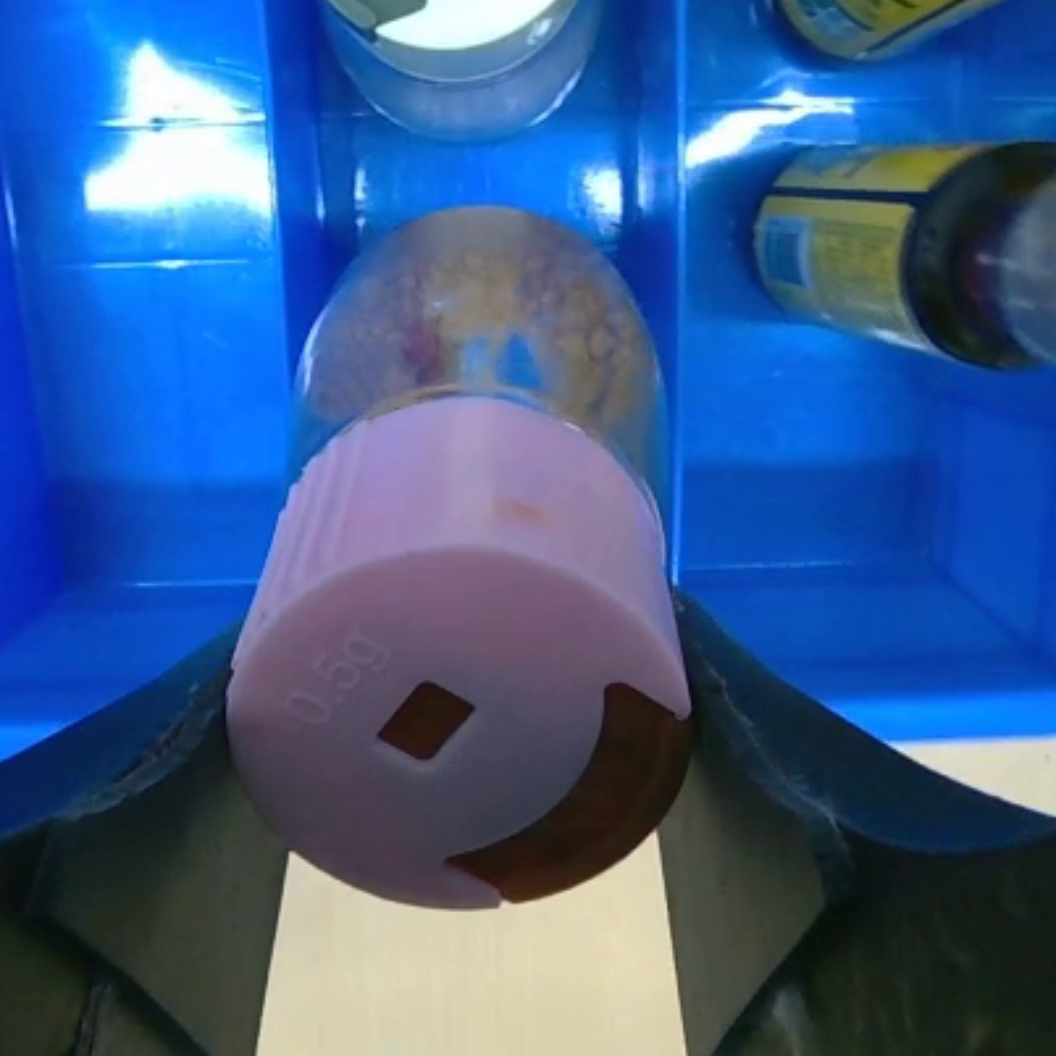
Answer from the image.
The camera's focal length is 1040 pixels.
**Question:** What width must the gripper clear to close on the pink-lidded jar at x=461, y=700?
(a) 24 mm
(b) 42 mm
**Answer:** (b) 42 mm

**Question:** What's the camera depth reading for the pink-lidded jar at x=461, y=700?
(a) 51 mm
(b) 26 mm
(c) 100 mm
(d) 198 mm
**Answer:** (c) 100 mm

**Question:** Quick one: depth of the blue plastic divided tray at x=32, y=169?
(a) 518 mm
(b) 131 mm
(c) 260 mm
**Answer:** (c) 260 mm

